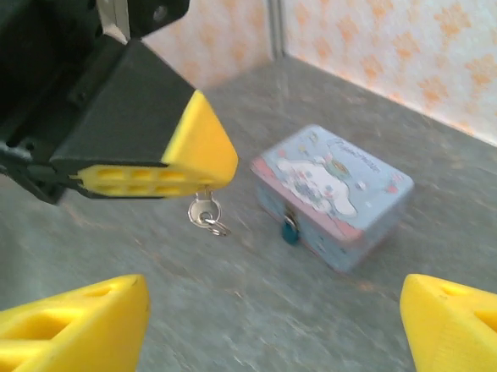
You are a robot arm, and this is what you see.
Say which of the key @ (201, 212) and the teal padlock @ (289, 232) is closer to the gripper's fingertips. the key
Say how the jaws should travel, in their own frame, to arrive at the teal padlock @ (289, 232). right: 1.9 cm; down: 18.9 cm; forward: 27.5 cm
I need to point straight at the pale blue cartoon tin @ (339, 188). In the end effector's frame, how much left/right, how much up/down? right: 7.7 cm; down: 12.5 cm
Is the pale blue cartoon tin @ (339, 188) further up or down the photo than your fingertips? up
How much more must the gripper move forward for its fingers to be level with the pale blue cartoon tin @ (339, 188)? 27.8 cm
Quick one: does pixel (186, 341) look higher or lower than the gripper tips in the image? lower
